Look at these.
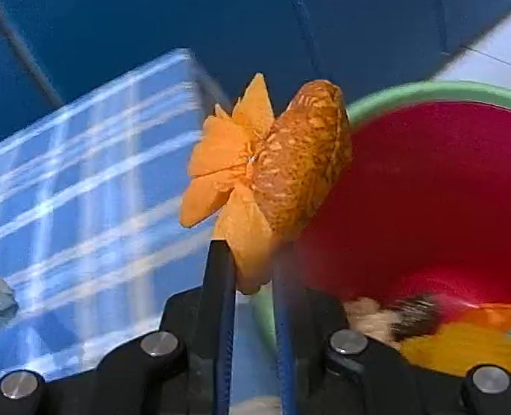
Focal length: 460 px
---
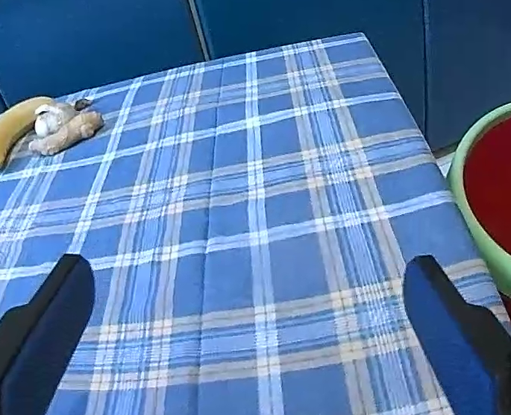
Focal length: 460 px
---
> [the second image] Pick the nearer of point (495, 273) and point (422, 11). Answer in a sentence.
Point (495, 273) is nearer.
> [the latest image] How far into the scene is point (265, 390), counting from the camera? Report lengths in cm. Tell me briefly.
Around 24.4 cm.
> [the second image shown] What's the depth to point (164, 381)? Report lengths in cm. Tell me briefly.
Estimated at 26.0 cm.
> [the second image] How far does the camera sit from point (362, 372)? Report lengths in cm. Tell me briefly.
Approximately 23.9 cm.
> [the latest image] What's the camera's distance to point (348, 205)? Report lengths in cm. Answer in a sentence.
I'd estimate 33.7 cm.
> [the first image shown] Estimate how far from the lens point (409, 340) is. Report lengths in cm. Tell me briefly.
Close to 38.4 cm.
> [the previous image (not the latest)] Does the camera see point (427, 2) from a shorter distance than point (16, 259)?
No.
